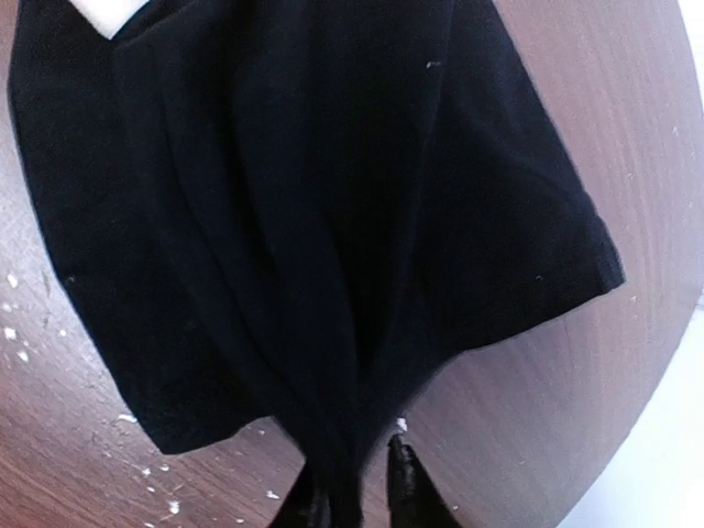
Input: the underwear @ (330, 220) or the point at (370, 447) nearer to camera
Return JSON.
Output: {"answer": "underwear @ (330, 220)"}
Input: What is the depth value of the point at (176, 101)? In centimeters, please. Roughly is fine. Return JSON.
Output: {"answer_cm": 8}
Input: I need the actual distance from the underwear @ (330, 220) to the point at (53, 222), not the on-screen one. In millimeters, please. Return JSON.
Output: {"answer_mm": 84}
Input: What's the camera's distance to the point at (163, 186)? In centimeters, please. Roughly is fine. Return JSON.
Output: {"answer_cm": 9}
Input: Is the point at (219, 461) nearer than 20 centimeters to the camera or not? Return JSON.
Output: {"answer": true}
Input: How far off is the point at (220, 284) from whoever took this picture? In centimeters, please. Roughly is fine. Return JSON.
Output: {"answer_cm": 10}
